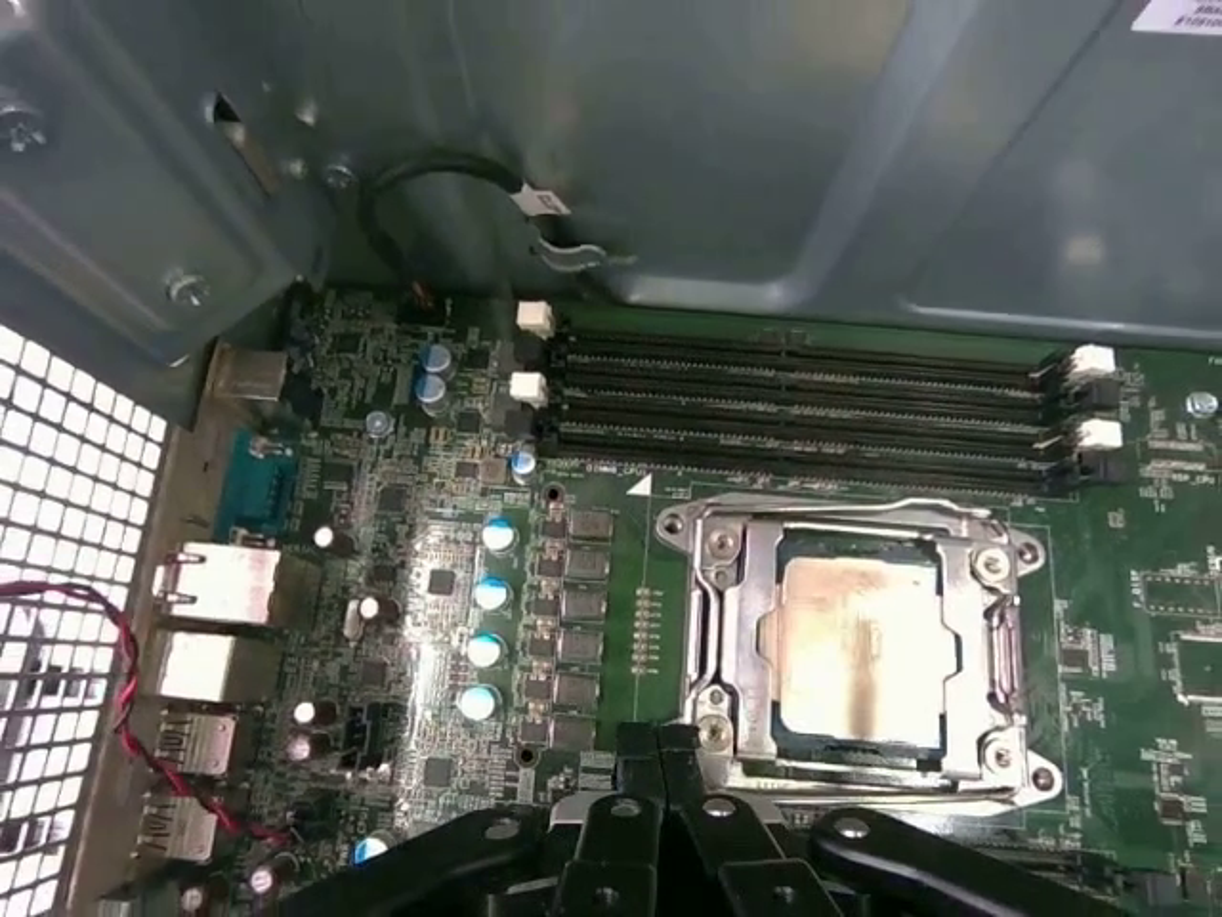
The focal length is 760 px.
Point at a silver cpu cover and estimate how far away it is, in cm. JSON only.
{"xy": [854, 639], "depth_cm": 18.5}
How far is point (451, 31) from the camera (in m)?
0.13
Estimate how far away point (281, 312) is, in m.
0.21
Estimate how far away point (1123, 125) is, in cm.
13.9
